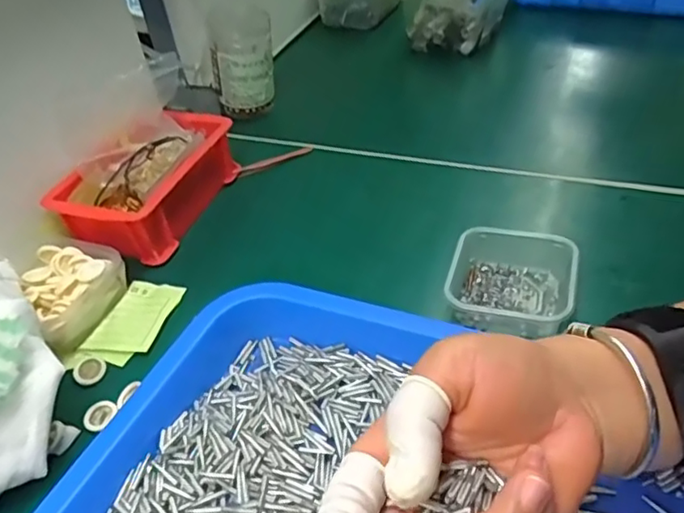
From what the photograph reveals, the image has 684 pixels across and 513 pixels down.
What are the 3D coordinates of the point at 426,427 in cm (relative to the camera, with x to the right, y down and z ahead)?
(2.9, 5.8, 20.1)

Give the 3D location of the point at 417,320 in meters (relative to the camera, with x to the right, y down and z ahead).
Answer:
(0.046, 0.039, 0.358)

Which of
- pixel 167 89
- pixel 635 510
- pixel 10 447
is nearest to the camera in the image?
pixel 635 510

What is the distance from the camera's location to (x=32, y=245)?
46.4 cm

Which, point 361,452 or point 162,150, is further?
point 162,150

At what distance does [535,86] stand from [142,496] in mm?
737

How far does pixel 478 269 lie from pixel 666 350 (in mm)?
192

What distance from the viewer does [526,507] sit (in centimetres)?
18.8

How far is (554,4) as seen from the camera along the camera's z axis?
800mm

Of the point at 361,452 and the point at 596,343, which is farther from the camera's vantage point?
the point at 596,343

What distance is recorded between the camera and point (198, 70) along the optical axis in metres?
0.62

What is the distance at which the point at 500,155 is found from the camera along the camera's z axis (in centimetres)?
95.3

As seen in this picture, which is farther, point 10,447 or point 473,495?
point 10,447

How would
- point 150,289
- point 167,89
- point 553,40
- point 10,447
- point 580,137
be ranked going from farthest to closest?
point 580,137 → point 553,40 → point 167,89 → point 150,289 → point 10,447

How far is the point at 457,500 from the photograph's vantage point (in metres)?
0.20

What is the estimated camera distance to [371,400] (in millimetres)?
352

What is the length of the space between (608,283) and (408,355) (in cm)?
15.5

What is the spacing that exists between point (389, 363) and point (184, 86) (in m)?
0.42

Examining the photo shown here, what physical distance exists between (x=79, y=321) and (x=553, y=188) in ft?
1.25

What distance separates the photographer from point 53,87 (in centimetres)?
48.9

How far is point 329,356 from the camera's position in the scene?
0.38 meters

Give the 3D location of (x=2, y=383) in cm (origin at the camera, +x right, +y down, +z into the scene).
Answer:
(-17.2, 6.4, 31.0)

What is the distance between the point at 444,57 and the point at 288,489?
1.890 feet
